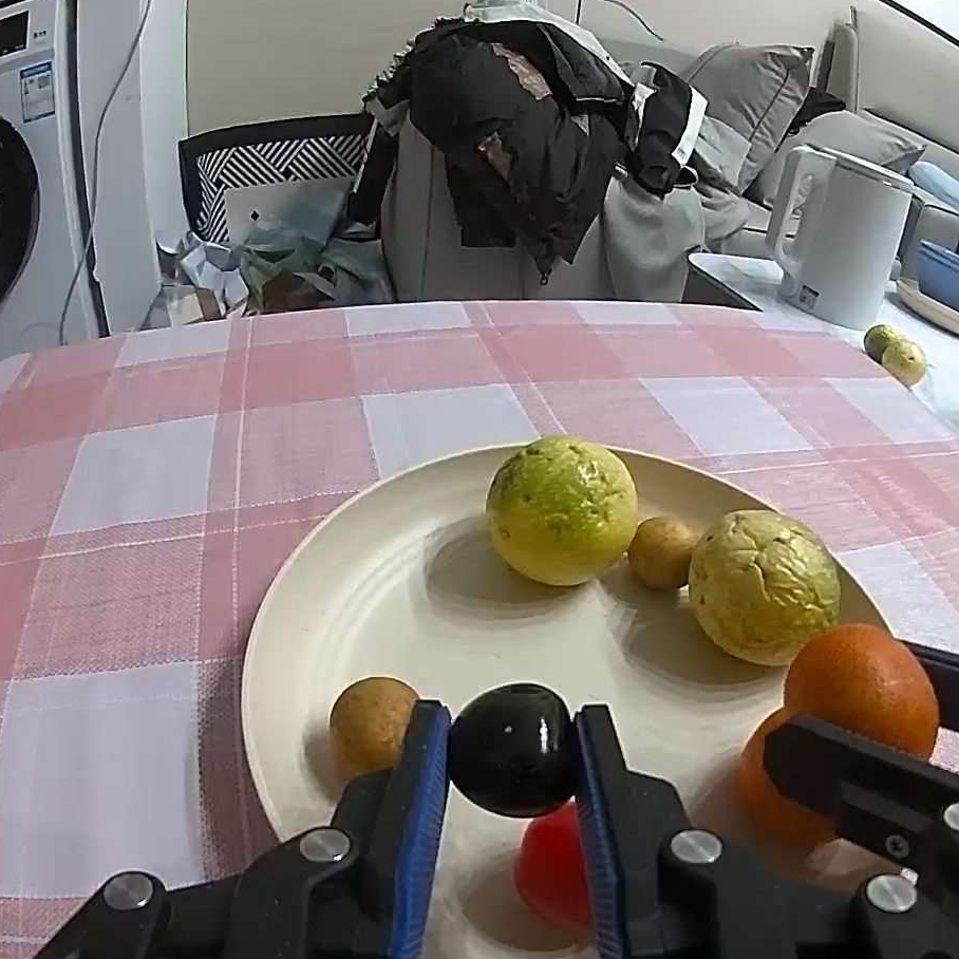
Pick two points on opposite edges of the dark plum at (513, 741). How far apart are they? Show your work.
Actual size ≈ 2.5 cm
Opposite edges: (513, 683), (513, 818)
Size in the image = 818 − 683 = 135 px
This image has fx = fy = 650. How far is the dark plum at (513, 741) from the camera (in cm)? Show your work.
Distance = focal length × actual size / size in the image = 650 × 2.5 / 135 = 12.0 cm
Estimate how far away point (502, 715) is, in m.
0.117
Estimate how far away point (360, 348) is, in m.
0.349
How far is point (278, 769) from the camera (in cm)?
14.6
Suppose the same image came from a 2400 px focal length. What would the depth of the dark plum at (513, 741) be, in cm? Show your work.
Distance = focal length × actual size / size in the image = 2400 × 2.5 / 135 = 44.4 cm
